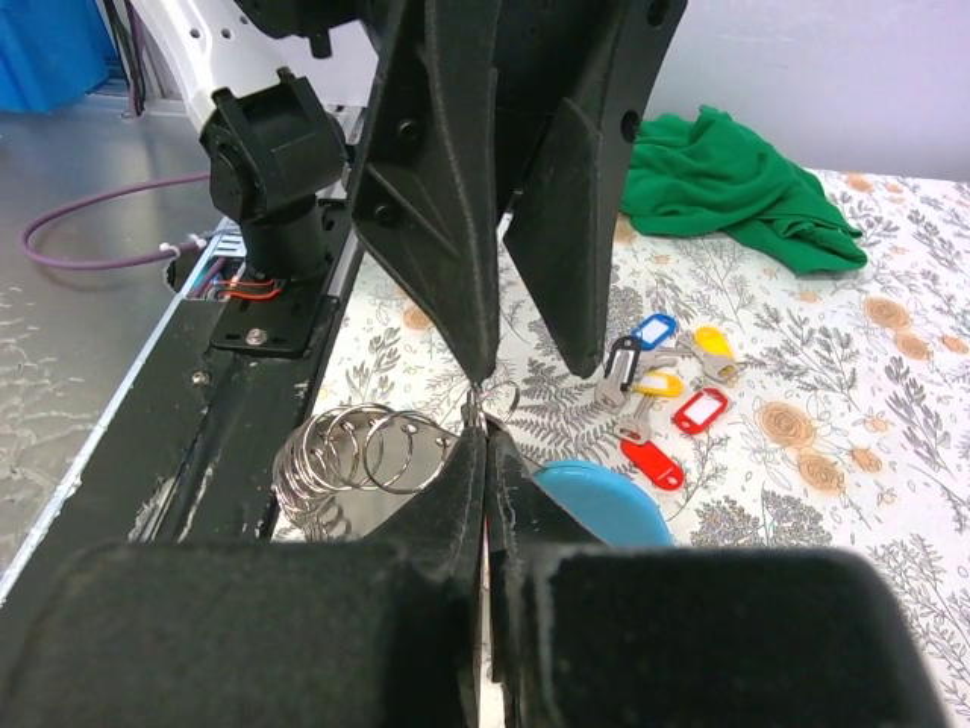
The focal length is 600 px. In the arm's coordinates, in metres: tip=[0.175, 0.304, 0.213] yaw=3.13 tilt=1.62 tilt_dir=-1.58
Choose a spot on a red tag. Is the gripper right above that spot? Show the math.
Red tag: pixel (664, 473)
Going straight down, the gripper lands at: (468, 683)
Offset right in the picture ~ 0.125 m
Offset up in the picture ~ 0.128 m
Picture right, in the arm's axes = (cos(yaw), sin(yaw)) = (cos(3.13), sin(3.13)) = (-1.000, 0.012)
Picture up, in the arm's axes = (-sin(yaw), cos(yaw)) = (-0.012, -1.000)
Move = offset right * picture right + offset up * picture up = 0.125 * (-1.000, 0.012) + 0.128 * (-0.012, -1.000) = (-0.127, -0.127) m
New position = tip + move = (0.175, 0.304) + (-0.127, -0.127) = (0.048, 0.177) m
Distance to move = sqrt((-0.127)**2 + (-0.127)**2) = 0.180 m
Lined up (within 0.02 m)? 0.180 >= 0.02, so no
